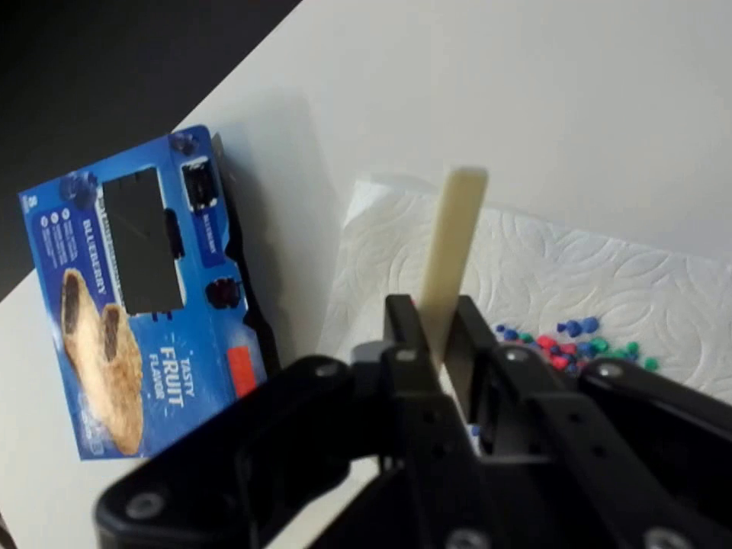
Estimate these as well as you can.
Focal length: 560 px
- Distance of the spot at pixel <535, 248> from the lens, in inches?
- 11.6 inches.
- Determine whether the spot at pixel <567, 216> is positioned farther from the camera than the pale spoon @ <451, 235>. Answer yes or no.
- Yes.
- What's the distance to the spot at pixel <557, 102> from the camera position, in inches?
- 11.2 inches.
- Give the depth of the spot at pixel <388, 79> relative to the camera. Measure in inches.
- 12.4 inches.
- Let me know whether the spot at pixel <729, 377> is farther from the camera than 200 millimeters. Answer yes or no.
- Yes.
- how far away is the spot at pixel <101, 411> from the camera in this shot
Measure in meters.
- 0.365 meters.
